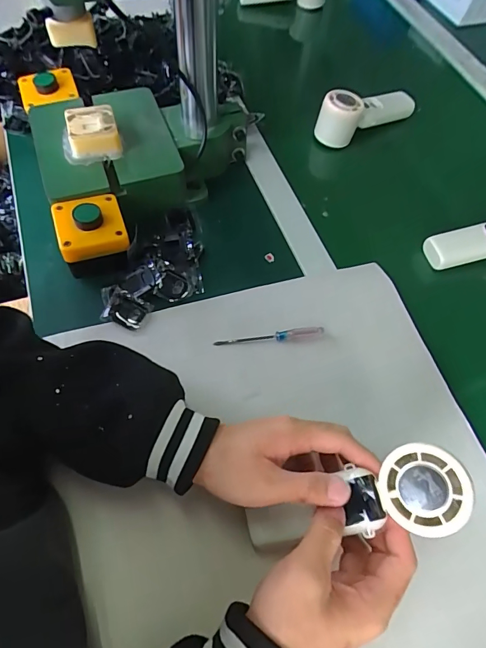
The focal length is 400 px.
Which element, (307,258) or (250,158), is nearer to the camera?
(307,258)

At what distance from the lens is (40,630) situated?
0.212 meters

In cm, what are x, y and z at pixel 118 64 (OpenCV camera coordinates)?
(-19.6, -41.2, 63.0)

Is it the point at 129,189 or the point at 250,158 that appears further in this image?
the point at 250,158

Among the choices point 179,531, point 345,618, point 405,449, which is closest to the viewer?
point 345,618

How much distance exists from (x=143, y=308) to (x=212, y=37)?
0.932ft

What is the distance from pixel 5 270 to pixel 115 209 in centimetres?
45.0

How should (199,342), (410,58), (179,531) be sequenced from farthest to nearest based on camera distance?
1. (410,58)
2. (199,342)
3. (179,531)

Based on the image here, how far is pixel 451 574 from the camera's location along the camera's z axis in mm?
324

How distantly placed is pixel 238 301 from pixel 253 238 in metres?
0.096

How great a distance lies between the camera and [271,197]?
0.516 m

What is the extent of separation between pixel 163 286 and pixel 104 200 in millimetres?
112

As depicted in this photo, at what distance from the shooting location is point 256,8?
74.7 cm

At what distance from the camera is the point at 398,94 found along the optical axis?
59.6 centimetres

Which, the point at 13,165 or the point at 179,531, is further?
the point at 13,165

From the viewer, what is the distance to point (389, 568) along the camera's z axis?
0.261 m

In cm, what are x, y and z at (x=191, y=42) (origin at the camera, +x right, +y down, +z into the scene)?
(-5.2, -28.5, 40.2)

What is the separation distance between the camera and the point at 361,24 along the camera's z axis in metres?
0.963

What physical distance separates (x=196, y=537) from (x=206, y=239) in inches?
12.36

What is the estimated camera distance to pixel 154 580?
0.302 m

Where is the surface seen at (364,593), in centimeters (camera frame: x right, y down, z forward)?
(7.6, 16.8, 24.8)

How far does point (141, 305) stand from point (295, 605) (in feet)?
0.988

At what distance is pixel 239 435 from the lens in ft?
0.981
